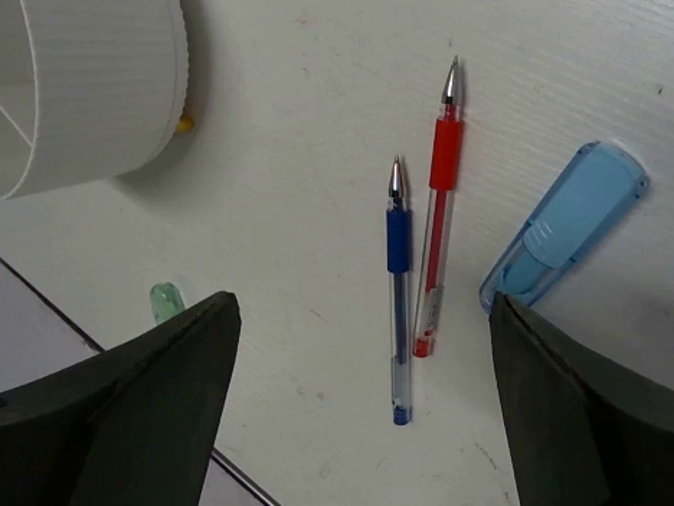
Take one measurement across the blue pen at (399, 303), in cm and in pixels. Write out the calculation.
Real size ≈ 13.7 cm
Edge pixels: (399, 156), (399, 424)
Size in the image = 424 - 156 = 268 px
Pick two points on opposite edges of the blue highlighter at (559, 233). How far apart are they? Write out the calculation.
Real size ≈ 2.5 cm
Edge pixels: (534, 211), (584, 256)
Size in the image = sqrt((584 - 534)^2 + (256 - 211)^2) = 67 px
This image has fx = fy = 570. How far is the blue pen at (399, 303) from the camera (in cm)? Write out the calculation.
Distance from the camera = focal length * real size / size in the image = 570 * 13.7 / 268 = 29.1 cm
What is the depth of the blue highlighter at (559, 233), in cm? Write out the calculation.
Distance from the camera = focal length * real size / size in the image = 570 * 2.5 / 67 = 21.3 cm
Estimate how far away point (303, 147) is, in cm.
28.4
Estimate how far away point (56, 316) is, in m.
0.476
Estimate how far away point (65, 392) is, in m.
0.081
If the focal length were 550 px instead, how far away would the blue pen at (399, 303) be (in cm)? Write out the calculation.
Distance from the camera = focal length * real size / size in the image = 550 * 13.7 / 268 = 28.1 cm
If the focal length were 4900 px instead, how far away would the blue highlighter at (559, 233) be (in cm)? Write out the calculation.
Distance from the camera = focal length * real size / size in the image = 4900 * 2.5 / 67 = 182.8 cm
